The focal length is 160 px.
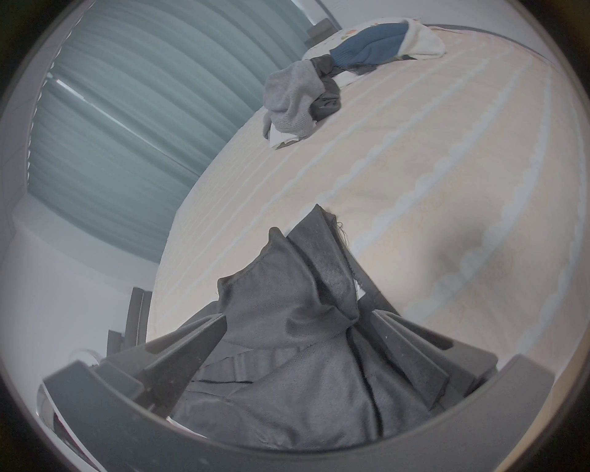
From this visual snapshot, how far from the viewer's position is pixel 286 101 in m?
0.245

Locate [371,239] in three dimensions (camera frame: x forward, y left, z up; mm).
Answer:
(138, -71, -3)

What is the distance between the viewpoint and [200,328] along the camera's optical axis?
0.218 feet

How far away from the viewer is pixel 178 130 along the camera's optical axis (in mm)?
1009

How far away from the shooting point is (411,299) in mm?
98

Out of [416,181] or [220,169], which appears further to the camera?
[220,169]

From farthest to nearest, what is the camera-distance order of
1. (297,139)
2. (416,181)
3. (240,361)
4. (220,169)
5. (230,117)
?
(230,117) → (220,169) → (297,139) → (240,361) → (416,181)

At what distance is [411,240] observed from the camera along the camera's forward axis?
11.5cm

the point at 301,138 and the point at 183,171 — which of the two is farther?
the point at 183,171

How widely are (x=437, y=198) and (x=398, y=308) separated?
0.330 ft

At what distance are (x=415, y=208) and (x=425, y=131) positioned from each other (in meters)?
0.113

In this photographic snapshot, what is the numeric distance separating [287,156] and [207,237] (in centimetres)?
29.8

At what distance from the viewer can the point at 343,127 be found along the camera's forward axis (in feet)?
0.757

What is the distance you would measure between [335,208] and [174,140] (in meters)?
1.623

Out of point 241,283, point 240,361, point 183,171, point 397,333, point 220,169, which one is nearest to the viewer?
point 397,333

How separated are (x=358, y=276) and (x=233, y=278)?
7.52 inches

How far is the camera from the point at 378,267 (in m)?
0.125

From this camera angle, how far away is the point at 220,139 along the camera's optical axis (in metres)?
1.201

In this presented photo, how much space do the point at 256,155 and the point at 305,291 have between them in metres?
0.413

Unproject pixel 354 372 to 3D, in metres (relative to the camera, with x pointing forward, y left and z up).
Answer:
(0.090, -0.044, -0.099)

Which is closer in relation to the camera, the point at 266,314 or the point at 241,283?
the point at 266,314

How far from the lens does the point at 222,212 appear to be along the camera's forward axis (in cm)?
39.5

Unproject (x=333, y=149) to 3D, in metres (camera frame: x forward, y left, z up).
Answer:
(0.222, -0.059, 0.133)
